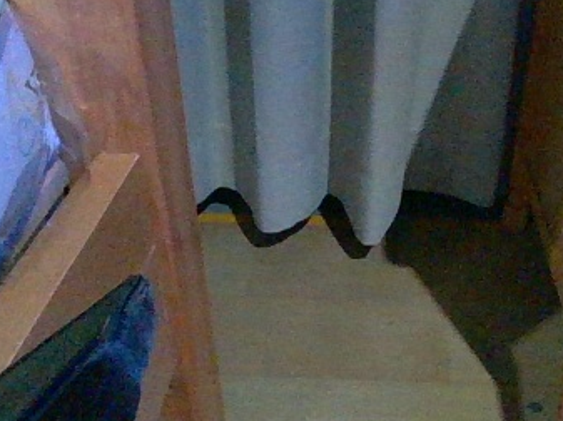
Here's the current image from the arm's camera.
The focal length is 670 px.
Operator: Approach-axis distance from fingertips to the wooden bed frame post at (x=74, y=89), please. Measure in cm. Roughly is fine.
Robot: 23 cm
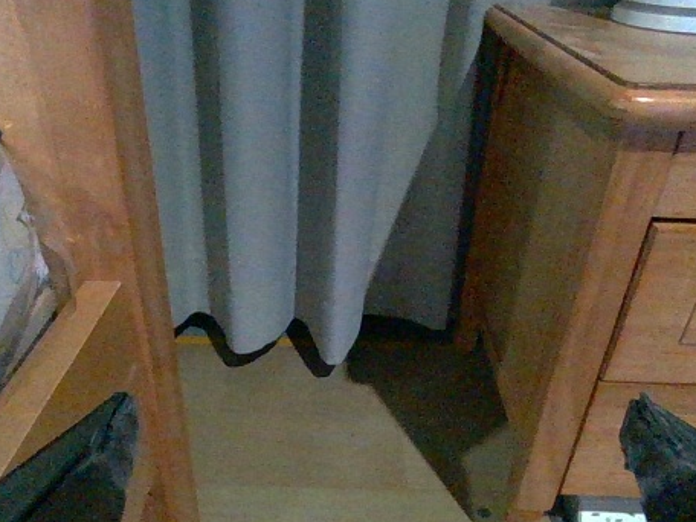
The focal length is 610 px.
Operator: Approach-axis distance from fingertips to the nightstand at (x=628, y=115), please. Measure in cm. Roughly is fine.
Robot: 31 cm
